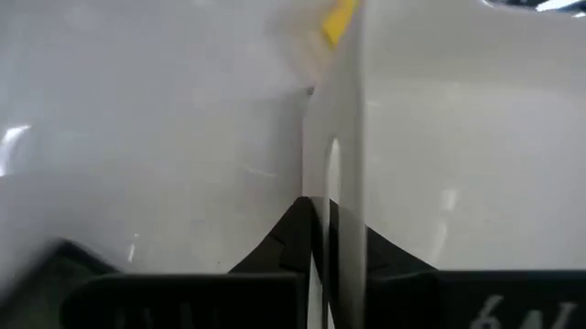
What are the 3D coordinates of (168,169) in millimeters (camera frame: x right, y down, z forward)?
(-119, 4, 282)

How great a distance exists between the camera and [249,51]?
34.4 cm

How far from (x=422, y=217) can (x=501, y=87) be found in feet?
0.338

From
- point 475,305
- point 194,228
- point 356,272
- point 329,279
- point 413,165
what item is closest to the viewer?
point 475,305

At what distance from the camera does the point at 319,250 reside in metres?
0.094

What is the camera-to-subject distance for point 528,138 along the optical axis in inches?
7.89

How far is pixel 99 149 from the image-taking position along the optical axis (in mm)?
249

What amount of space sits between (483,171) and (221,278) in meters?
0.205

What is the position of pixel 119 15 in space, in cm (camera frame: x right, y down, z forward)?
(-15.6, -13.5, 26.4)

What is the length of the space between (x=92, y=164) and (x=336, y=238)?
24.6cm

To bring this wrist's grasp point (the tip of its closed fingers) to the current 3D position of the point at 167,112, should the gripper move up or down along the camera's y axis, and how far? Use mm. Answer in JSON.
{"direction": "up", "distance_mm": 68}

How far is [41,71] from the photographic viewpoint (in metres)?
0.229

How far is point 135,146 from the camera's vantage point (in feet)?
0.872

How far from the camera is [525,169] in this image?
0.200 metres

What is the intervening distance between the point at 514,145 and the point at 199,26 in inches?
11.83

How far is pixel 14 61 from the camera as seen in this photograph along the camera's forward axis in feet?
0.721

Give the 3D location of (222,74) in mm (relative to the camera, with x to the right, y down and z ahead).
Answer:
(-78, -98, 322)

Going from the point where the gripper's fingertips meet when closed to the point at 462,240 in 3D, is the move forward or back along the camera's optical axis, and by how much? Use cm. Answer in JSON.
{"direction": "forward", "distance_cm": 7.7}

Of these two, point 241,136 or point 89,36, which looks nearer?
point 89,36

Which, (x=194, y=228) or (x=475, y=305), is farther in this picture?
(x=194, y=228)

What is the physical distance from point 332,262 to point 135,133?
247mm

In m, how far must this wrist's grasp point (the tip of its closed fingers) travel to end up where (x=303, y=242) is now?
0.039

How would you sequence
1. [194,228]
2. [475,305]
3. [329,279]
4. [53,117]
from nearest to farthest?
1. [475,305]
2. [329,279]
3. [53,117]
4. [194,228]

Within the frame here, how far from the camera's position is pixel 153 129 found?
0.907 feet

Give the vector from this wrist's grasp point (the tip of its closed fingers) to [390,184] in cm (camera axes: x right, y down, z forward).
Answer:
(4.7, -0.7, 6.8)

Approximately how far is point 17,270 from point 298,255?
0.841 ft

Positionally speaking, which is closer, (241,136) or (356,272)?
(356,272)
